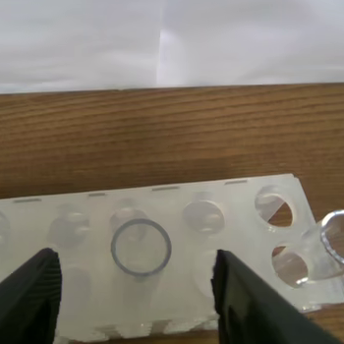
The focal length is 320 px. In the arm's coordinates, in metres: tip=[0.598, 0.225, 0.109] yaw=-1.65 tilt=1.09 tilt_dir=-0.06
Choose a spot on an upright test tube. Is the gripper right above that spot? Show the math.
Upright test tube: at (141, 247)
Where the gripper would land: (137, 293)
Error right in the image: about 0.001 m
Error up in the image: about 0.017 m
Image right, in the arm's axes = (cos(yaw), sin(yaw)) = (cos(-1.65), sin(-1.65)) = (-0.079, -0.997)
Image up, in the arm's axes = (-sin(yaw), cos(yaw)) = (0.997, -0.079)
Move = error right * image right + error up * image up = 0.001 * (-0.079, -0.997) + 0.017 * (0.997, -0.079) = (0.017, -0.002) m
New position = tip + move = (0.598, 0.225) + (0.017, -0.002) = (0.615, 0.223) m
Distance to move = sqrt(0.017^2 + (-0.002)^2) = 0.017 m
Lined up (within 0.02 m)? 0.017 < 0.02, so yes
